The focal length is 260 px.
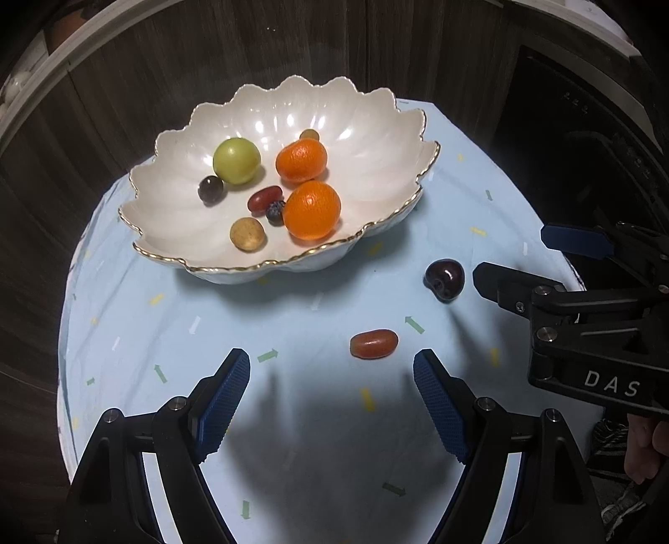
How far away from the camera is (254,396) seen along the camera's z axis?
0.506 feet

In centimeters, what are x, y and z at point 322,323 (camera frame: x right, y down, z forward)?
(-0.6, 2.7, 17.7)

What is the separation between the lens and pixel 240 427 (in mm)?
144

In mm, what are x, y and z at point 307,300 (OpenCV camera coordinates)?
(-17, 11, 185)

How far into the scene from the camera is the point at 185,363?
0.538 ft

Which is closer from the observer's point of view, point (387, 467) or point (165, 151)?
point (387, 467)

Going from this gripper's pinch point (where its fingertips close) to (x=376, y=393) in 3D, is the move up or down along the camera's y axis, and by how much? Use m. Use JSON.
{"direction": "down", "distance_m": 0.034}

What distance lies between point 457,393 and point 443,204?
0.19 m

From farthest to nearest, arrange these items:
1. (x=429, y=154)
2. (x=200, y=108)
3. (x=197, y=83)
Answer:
(x=197, y=83) → (x=200, y=108) → (x=429, y=154)

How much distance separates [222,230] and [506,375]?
0.856 feet

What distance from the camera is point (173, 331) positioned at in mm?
176

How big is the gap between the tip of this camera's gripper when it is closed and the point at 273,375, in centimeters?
5.5

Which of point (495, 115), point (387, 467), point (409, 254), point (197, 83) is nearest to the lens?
point (387, 467)

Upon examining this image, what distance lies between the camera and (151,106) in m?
0.33

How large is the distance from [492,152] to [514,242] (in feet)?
2.08

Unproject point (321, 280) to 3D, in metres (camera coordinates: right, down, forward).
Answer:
(-0.007, -0.003, 0.192)

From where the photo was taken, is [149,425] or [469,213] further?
[469,213]

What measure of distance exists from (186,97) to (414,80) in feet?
1.64

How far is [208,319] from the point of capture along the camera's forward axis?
18.1 cm

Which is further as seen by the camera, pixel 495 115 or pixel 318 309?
pixel 495 115

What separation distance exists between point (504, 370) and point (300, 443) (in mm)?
149

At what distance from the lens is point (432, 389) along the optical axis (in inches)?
3.66

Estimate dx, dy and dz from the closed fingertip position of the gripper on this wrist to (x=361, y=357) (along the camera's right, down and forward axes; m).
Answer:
(0.019, 0.011, 0.029)

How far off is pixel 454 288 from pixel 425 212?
8.5 centimetres

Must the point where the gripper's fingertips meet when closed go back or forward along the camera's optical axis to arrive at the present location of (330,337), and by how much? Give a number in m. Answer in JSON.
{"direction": "forward", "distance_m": 0.041}

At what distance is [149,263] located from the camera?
20.8 cm

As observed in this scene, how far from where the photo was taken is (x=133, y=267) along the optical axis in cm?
20.7
